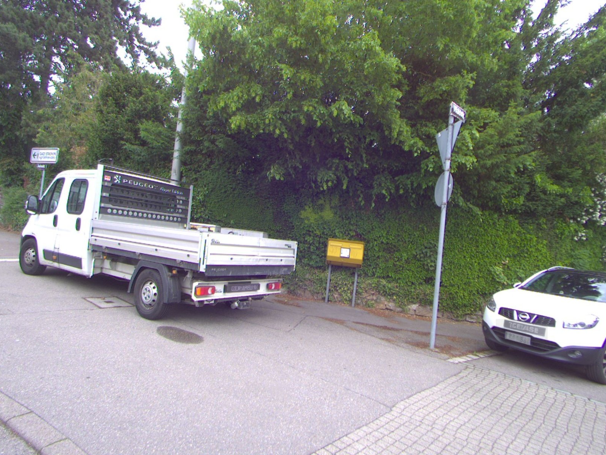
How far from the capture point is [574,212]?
9.27 m

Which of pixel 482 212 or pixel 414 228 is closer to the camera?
pixel 482 212

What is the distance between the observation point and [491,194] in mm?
8351

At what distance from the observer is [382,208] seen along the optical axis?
8.97 metres

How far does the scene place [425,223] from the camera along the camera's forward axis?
887 cm

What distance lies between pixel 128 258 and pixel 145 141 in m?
6.50

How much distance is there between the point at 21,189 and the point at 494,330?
1848cm

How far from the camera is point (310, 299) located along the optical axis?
9.11 m

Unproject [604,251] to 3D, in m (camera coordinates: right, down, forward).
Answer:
(8.43, 0.65, 10.33)

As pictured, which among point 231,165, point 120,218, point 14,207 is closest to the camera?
point 120,218

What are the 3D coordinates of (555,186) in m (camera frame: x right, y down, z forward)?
(5.97, -0.93, 8.77)

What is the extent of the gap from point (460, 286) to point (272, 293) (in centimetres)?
491

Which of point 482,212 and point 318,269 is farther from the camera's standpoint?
point 318,269

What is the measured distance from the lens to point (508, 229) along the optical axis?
8965 mm

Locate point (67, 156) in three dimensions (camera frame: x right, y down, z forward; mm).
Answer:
(-8337, -2413, 13469)

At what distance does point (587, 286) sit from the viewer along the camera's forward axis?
7692 millimetres

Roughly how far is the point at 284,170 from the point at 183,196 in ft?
7.22

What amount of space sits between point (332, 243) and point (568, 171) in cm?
601

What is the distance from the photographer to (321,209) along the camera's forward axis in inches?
354

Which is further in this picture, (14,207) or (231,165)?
(14,207)

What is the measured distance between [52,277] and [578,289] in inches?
418

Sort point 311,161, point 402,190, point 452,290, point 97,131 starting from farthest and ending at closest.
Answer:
point 97,131 → point 452,290 → point 311,161 → point 402,190

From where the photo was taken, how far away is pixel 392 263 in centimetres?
886
